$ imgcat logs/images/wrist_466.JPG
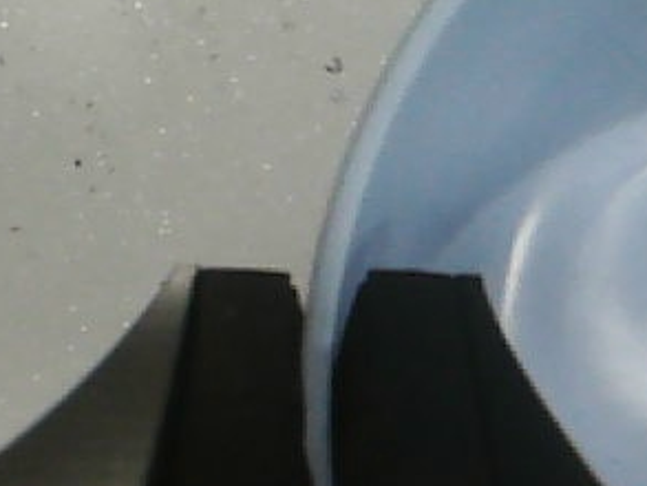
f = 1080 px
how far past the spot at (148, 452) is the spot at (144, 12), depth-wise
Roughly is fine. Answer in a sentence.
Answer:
I'd say 3 inches.
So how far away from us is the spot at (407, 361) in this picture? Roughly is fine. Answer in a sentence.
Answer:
I'd say 4 inches.
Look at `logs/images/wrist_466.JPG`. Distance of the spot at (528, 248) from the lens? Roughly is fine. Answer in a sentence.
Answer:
I'd estimate 6 inches.
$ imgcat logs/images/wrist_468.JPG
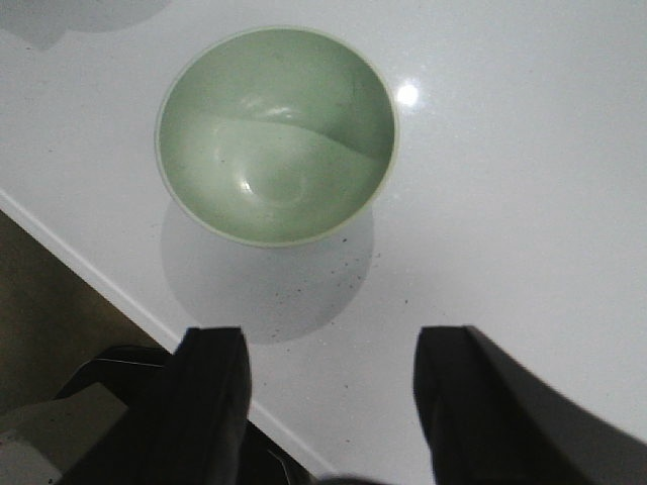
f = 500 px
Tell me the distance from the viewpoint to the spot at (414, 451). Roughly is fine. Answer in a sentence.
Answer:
I'd say 11 inches.
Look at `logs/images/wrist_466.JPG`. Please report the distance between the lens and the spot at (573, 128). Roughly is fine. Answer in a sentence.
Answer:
It's 6 inches away.
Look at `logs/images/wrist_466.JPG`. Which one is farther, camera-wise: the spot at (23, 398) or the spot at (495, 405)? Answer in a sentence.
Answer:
The spot at (23, 398) lies farther out.
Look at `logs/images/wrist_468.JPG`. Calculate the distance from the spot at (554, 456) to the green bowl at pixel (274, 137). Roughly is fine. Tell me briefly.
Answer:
~11 inches
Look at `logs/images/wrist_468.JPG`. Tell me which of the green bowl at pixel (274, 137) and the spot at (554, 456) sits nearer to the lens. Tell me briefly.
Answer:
The spot at (554, 456), I think.
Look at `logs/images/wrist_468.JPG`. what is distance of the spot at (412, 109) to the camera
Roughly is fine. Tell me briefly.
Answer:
14 inches from the camera.
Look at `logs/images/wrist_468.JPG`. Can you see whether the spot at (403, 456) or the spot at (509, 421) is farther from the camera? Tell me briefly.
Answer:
the spot at (403, 456)
